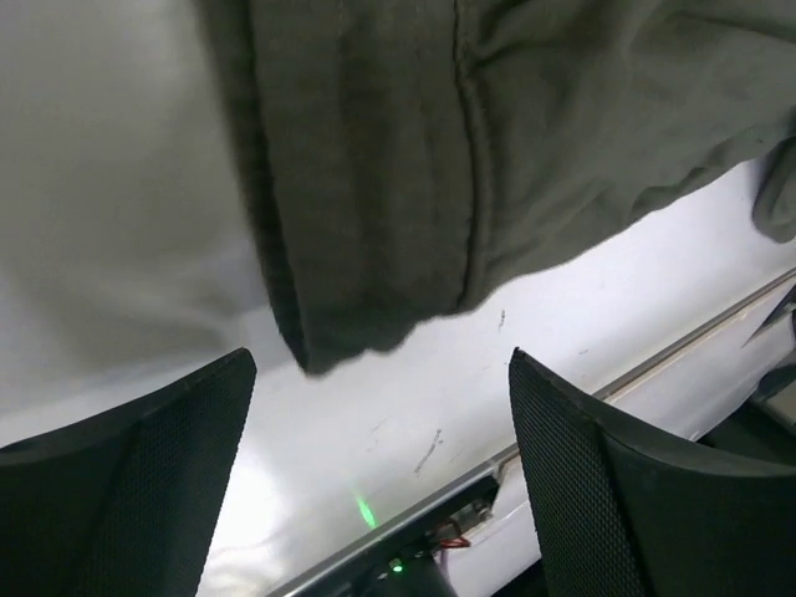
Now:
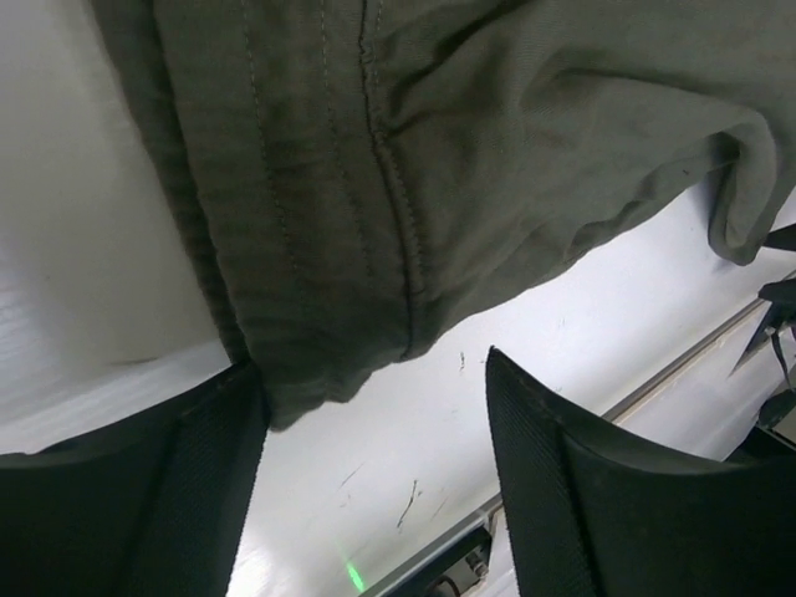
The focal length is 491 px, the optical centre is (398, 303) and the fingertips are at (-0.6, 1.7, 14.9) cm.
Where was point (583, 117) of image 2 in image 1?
[697, 69]
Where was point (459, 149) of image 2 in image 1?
[556, 89]
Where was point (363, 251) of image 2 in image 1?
[432, 195]
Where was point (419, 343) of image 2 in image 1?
[470, 299]
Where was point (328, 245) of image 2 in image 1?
[396, 184]
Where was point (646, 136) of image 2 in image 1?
[743, 98]
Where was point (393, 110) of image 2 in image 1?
[483, 36]
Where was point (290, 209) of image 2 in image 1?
[361, 141]
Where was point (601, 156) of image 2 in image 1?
[695, 114]
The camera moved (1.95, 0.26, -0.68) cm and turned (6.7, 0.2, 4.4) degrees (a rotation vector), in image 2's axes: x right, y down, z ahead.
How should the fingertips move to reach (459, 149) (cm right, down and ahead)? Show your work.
Same point in image 1: (556, 89)
Lens distortion: small
Without the rotation = (556, 89) rotated by (-6.7, -0.2, -4.4) degrees = (533, 144)
Parallax in x = 533 - 459 = 74 px
Pixels from centre = 533 - 398 = 135 px
Depth = (focal length * move right - pixels from centre * move ahead) / parallax = (491 * 1.95 - 135 * (-0.68)) / 74 = (957.45 - (-91.8)) / 74 = 1049.25 / 74 = 14.2 cm
Right of the camera = (x - centre x) * depth / focal length = (459 - 398) * 14.2 / 491 = 1.8 cm
Down from the camera = (y - centre y) * depth / focal length = (149 - 303) * 14.2 / 491 = -4.5 cm
From the fingertips = (right, down, depth) - fingertips = (1.8, -4.5, 14.2) - (-0.6, 1.7, 14.9) = (2.4, -6.2, -0.7) cm
Between the fingers? no
